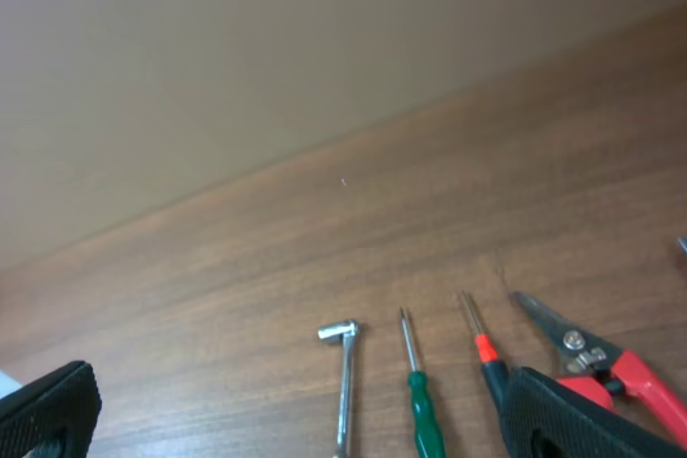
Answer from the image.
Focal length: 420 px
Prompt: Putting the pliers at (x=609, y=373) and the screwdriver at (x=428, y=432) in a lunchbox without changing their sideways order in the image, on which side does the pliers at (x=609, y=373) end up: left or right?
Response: right

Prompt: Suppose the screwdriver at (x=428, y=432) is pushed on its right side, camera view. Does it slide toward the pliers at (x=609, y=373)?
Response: no

